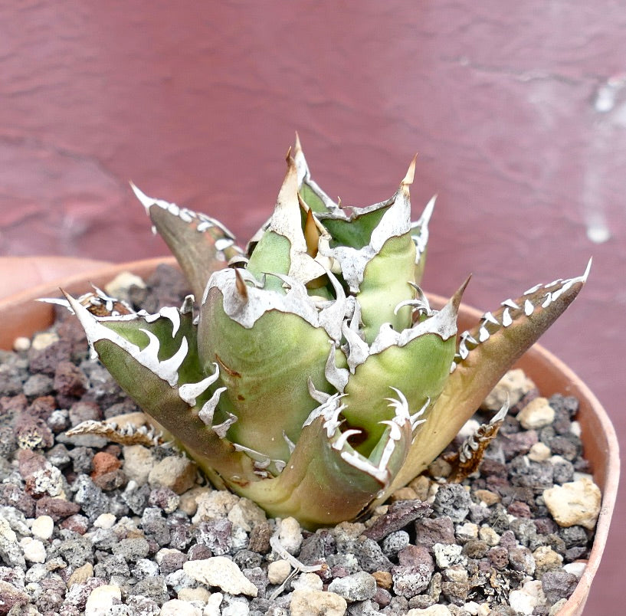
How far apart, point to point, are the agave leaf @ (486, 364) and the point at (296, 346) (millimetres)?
41

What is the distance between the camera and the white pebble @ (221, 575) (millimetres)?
196

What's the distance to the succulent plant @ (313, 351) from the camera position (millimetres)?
188

